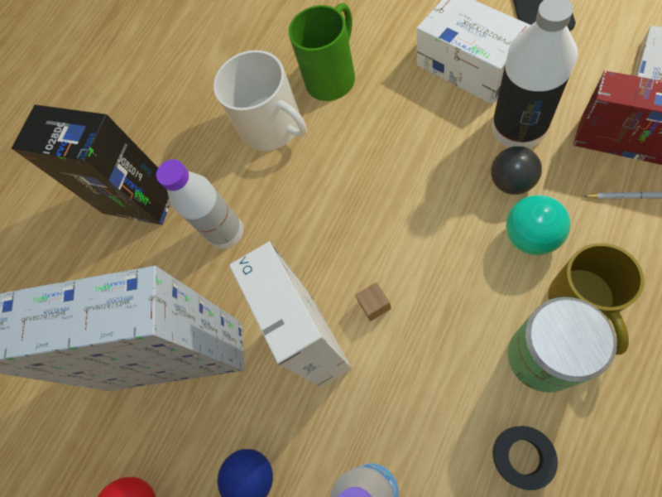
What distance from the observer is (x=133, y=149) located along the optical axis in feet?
1.92

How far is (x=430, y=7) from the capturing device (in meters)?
0.73

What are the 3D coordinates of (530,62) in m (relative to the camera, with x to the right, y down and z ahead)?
(0.201, -0.187, 0.497)

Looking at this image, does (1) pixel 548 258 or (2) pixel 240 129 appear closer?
(1) pixel 548 258

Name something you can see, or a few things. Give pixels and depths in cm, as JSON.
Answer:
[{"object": "mug", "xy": [251, 89], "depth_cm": 69.3}, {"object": "box", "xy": [467, 45], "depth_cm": 60.7}]

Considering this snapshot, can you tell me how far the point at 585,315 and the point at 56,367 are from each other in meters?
0.47

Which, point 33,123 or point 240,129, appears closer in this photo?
point 33,123

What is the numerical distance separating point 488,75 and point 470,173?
0.398 feet

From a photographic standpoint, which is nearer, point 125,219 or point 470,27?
point 470,27

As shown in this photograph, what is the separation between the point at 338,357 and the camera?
1.560ft

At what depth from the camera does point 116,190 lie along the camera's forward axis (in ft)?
1.90

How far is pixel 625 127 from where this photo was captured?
1.804 feet

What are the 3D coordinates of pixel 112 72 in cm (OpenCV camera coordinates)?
(-35.1, -28.2, 79.2)

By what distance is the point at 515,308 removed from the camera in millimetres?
552

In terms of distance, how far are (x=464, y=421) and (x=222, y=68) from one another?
20.11 inches

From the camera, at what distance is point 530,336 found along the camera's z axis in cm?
43.4

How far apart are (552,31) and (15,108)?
795mm

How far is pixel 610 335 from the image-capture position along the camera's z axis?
16.67 inches
